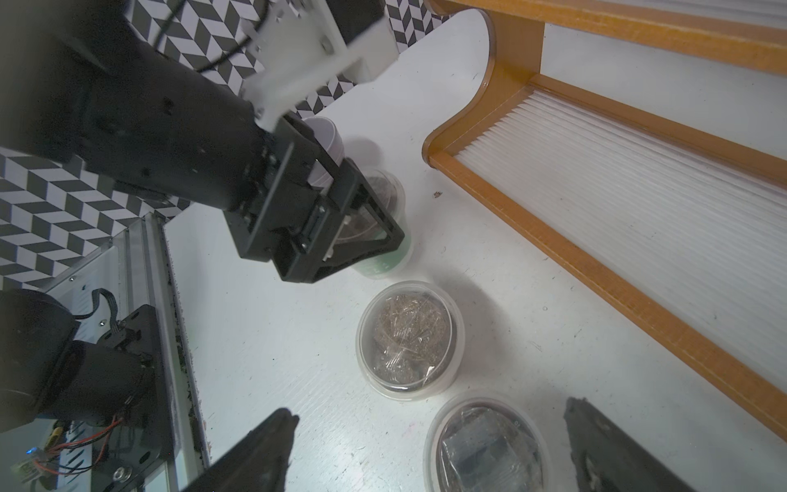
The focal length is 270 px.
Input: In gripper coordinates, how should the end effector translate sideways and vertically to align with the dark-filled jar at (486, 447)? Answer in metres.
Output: In gripper coordinates, pointing the fingers straight at the dark-filled jar at (486, 447) calls for a shift of 0.039 m right and 0.067 m down.
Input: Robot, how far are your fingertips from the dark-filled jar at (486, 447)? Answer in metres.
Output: About 0.083 m from the dark-filled jar at (486, 447).
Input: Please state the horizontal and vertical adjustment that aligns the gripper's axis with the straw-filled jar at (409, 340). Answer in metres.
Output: Move the gripper 0.004 m left and 0.046 m down.
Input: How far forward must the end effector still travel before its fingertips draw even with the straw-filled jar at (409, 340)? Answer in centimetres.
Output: Around 8.5 cm forward.
